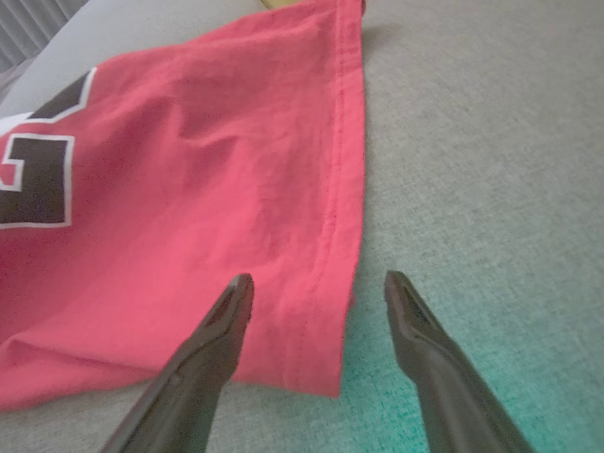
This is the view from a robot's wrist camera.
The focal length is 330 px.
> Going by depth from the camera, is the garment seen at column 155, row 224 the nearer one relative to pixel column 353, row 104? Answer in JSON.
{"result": true}
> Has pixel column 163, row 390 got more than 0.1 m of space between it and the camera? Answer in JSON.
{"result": false}
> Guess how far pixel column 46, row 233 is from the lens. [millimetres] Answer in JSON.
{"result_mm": 149}
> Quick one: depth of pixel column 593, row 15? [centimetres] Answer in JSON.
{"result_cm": 20.0}
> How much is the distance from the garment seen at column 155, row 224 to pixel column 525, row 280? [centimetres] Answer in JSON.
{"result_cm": 15.7}
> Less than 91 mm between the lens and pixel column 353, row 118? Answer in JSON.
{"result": false}
